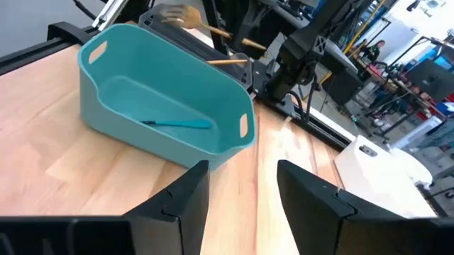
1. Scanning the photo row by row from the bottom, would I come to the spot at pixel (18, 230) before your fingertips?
yes
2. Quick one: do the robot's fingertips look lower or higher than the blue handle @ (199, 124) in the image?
lower
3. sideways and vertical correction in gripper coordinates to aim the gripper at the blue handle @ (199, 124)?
left: 2.0 inches and down: 2.6 inches
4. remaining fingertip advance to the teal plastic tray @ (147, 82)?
roughly 10.4 inches
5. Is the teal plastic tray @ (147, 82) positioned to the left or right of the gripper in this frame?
left
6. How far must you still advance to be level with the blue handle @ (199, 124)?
roughly 9.7 inches
